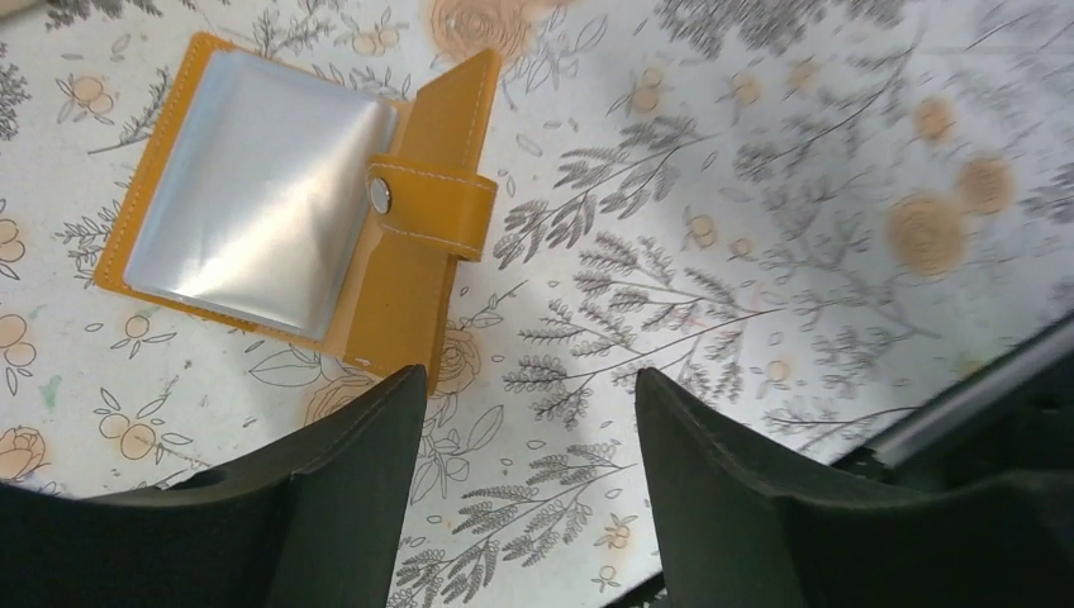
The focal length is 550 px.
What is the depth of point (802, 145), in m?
0.242
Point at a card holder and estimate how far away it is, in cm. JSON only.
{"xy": [191, 237], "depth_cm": 19.4}
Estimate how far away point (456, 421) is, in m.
0.212
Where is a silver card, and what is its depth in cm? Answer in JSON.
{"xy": [247, 237], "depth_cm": 19.6}
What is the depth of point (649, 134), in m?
0.234
